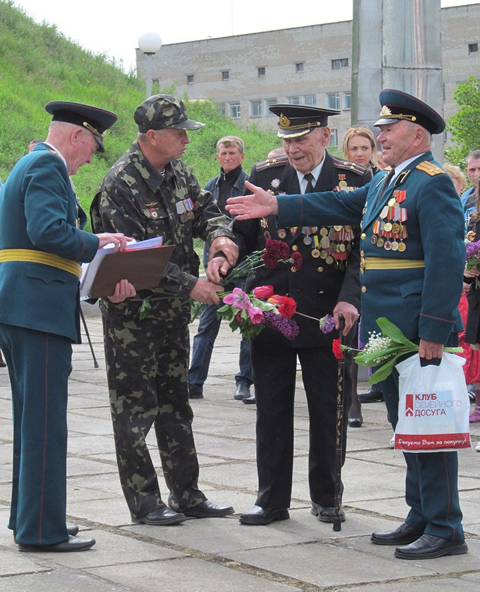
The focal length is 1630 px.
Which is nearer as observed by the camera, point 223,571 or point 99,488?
point 223,571

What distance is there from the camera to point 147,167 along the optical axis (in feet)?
27.1

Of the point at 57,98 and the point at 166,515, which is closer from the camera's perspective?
the point at 166,515

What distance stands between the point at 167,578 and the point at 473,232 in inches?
260

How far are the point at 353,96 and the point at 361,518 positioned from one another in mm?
8457

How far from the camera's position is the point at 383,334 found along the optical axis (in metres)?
7.37

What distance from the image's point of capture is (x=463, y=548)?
731 centimetres

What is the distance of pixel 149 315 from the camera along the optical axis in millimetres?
8214

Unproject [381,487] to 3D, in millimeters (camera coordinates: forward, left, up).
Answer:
(9336, -809, -1098)

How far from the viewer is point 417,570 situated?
689 cm

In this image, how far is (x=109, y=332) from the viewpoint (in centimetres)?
832

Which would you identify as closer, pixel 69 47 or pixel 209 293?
pixel 209 293

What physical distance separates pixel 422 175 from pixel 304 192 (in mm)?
1181

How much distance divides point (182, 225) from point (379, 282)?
1349 millimetres

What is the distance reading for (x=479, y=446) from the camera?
1106cm

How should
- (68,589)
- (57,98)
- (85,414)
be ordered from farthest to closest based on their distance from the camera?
(57,98) → (85,414) → (68,589)

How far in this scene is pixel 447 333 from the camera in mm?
7159

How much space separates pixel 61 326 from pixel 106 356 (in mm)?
1147

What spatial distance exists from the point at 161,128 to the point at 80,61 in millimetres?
57510

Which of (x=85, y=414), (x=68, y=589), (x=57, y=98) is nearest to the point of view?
(x=68, y=589)

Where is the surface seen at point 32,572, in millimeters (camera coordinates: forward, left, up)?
(6720, 858, -1140)

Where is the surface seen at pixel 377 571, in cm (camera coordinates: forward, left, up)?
(682, -58, -116)

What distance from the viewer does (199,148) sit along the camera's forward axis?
208 feet
